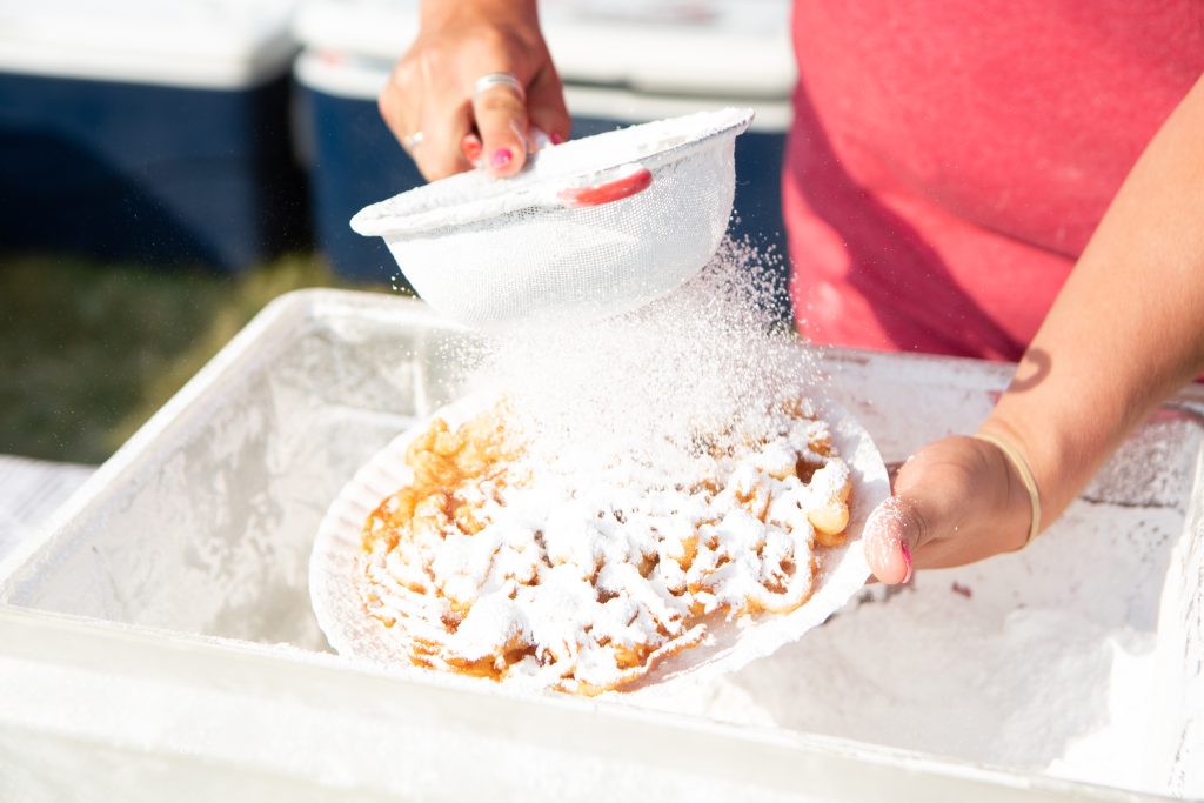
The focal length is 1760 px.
Determine the length of the funnel cake. Report lengths in millimeters.
217
Please report the distance between the lens and the funnel cake. Report lengths in millimeters.
684
Tell me the distance from the camera to the sieve rim at pixel (546, 187). Report lengths in millimeters.
656
